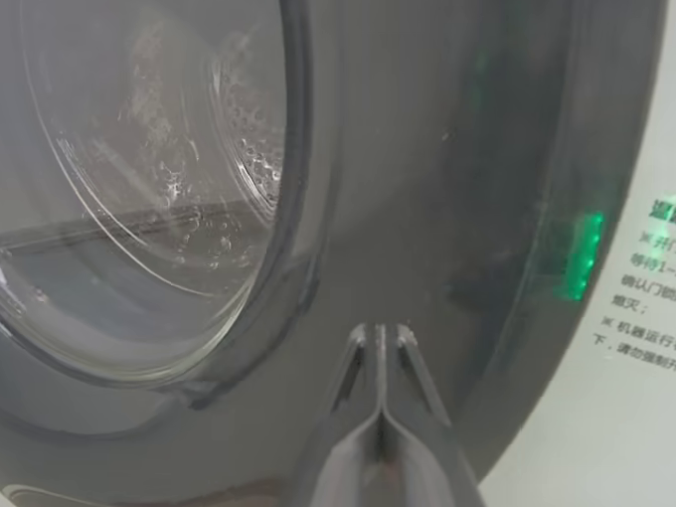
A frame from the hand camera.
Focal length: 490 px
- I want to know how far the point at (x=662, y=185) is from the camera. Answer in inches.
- Approximately 5.4 in
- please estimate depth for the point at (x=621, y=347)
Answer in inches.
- Approximately 5.9 in
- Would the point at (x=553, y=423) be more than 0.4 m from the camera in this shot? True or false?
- False
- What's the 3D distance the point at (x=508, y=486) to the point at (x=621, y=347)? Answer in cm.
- Approximately 7.2 cm
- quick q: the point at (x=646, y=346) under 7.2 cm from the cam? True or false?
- False
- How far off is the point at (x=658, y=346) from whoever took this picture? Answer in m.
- Approximately 0.145 m
